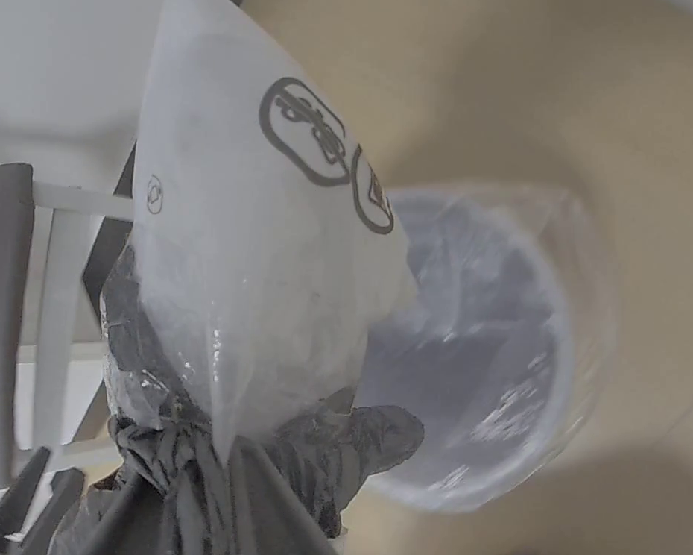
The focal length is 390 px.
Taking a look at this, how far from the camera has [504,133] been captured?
0.480m

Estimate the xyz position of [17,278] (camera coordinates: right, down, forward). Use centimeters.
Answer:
(-29.6, 0.7, 26.7)

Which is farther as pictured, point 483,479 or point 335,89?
point 335,89

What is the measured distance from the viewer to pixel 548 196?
45.6 cm

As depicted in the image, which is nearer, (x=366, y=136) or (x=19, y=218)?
(x=19, y=218)

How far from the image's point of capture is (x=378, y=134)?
1.857 ft

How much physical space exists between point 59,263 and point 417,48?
0.558m

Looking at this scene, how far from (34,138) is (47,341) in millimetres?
530

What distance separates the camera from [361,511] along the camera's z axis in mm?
552

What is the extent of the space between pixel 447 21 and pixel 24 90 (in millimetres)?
745

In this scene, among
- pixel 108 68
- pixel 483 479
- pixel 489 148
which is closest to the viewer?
pixel 483 479

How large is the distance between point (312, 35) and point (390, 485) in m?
0.675

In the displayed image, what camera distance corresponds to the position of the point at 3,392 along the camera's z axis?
27.1 centimetres

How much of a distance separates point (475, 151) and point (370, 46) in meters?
0.242

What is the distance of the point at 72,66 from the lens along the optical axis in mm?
538

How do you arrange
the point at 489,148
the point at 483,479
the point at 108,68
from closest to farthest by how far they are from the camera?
the point at 483,479 → the point at 489,148 → the point at 108,68

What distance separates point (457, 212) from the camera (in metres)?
0.274

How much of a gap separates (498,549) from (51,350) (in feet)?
1.922

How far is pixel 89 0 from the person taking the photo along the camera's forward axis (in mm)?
481

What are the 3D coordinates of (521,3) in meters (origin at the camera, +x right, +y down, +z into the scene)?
(0.262, -0.345, 0.454)

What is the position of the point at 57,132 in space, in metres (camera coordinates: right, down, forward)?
(-0.569, -0.298, 0.596)

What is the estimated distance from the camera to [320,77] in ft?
2.022

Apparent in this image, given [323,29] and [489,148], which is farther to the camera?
[323,29]
